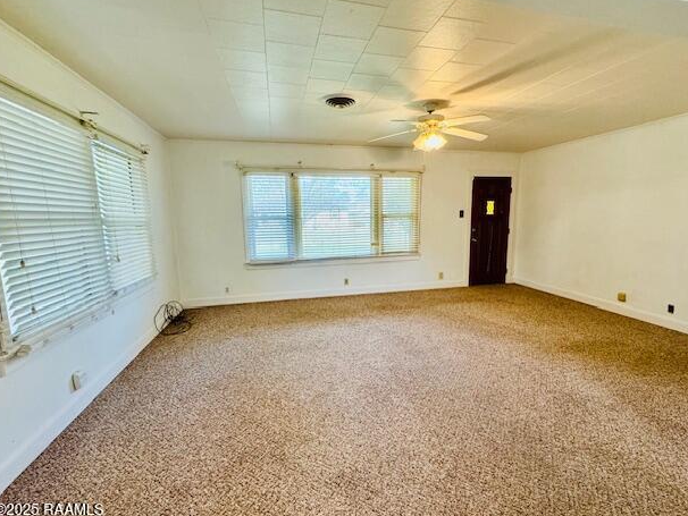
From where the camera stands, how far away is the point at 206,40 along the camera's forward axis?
1.99 m

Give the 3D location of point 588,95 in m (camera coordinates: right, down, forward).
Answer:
(2.24, -1.48, 2.88)

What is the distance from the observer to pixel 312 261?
509 cm

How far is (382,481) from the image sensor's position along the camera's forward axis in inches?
63.7

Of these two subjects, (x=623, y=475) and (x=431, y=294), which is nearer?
(x=623, y=475)

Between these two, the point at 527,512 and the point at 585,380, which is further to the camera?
the point at 585,380

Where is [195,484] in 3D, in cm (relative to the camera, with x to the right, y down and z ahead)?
(-75, 116, 163)

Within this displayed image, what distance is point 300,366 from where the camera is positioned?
290cm

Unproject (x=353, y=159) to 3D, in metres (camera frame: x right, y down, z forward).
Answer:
(0.16, -1.56, 5.08)

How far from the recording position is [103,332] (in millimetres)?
2701

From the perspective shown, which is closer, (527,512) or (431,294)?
(527,512)

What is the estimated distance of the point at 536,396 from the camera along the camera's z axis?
7.67 ft

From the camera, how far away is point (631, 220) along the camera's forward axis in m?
3.98

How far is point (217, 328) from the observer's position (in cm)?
391

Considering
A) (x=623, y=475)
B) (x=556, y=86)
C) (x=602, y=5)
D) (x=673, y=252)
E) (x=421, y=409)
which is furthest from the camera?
(x=673, y=252)

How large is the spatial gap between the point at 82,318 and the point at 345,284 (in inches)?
138

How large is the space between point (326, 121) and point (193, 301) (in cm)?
318

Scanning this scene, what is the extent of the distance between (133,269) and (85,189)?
100 cm

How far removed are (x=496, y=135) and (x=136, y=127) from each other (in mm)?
4434

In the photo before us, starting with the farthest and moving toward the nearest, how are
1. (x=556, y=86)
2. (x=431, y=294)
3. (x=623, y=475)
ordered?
(x=431, y=294)
(x=556, y=86)
(x=623, y=475)

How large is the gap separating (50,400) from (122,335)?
39.3 inches

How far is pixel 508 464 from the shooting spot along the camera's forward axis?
67.1 inches

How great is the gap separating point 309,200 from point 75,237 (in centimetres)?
303
